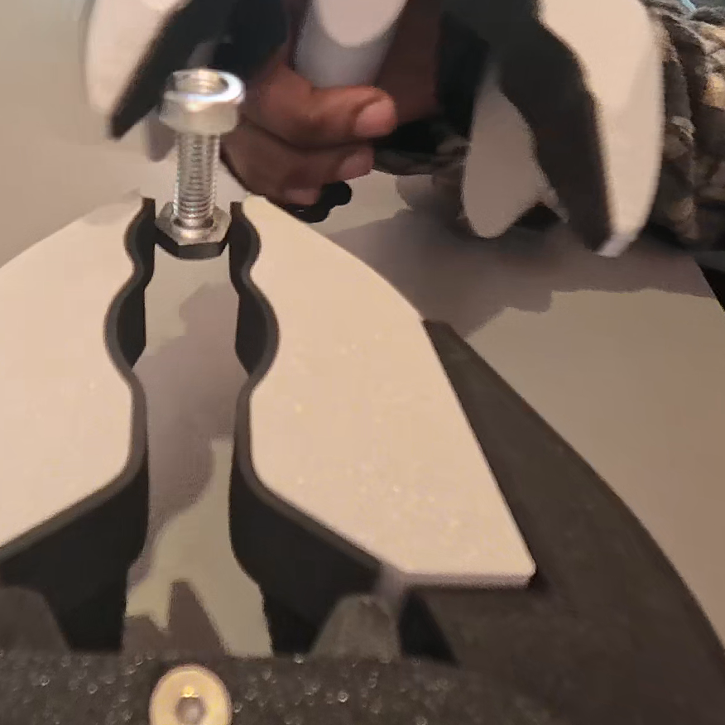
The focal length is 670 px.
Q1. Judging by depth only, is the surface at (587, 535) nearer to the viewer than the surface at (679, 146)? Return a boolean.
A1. true

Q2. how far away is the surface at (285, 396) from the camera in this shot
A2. In camera coordinates, the surface at (285, 396) has a depth of 3.3 in.

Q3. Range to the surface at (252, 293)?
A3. From the lens, the surface at (252, 293) is about 3.9 in away.

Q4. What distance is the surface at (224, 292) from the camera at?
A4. The z-distance from the camera to the surface at (224, 292) is 11.0 in.

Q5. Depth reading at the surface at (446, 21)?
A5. The distance from the camera to the surface at (446, 21) is 6.9 in.

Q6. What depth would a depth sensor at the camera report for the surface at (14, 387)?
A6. The depth of the surface at (14, 387) is 2.9 in.

